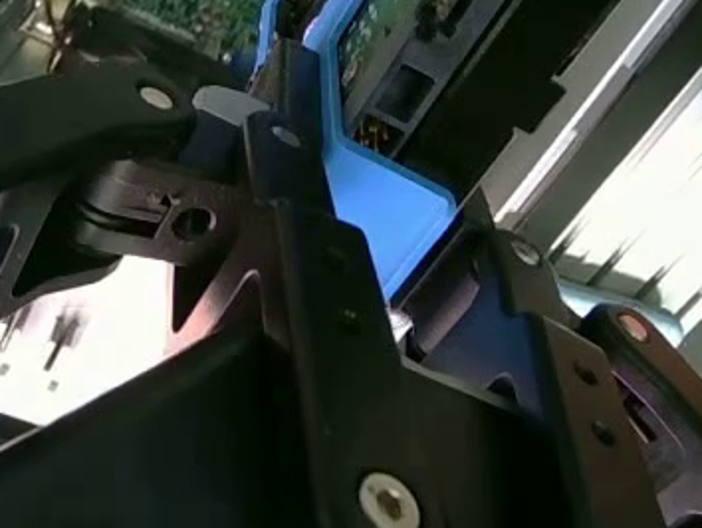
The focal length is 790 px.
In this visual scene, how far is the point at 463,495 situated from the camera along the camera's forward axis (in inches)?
3.21

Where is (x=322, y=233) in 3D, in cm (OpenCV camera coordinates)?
(-0.4, -0.4, 9.4)

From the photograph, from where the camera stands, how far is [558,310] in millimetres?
119

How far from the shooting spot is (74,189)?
3.86 inches

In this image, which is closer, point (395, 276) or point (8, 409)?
point (395, 276)

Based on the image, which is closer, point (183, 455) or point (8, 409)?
point (183, 455)

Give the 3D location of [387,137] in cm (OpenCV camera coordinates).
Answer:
(0.6, -2.2, 13.5)

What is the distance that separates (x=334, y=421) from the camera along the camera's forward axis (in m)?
0.072

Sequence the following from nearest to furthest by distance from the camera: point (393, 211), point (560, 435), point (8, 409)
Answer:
point (560, 435)
point (393, 211)
point (8, 409)

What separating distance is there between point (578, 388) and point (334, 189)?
51mm

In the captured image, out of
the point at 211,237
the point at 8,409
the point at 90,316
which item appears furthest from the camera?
the point at 8,409

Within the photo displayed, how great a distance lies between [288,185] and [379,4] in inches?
2.24

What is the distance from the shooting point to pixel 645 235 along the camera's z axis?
0.565m

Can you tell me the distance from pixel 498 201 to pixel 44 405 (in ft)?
1.469

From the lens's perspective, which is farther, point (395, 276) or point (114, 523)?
point (395, 276)

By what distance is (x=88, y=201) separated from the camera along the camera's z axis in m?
0.099

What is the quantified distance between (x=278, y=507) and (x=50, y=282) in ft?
0.151

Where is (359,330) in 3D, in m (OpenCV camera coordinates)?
(0.001, 0.007, 0.083)

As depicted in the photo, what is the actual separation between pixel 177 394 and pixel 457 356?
0.057 m

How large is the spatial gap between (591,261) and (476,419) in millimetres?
510

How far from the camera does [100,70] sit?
10.4cm

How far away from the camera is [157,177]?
0.100 meters

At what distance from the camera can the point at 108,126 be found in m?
0.095
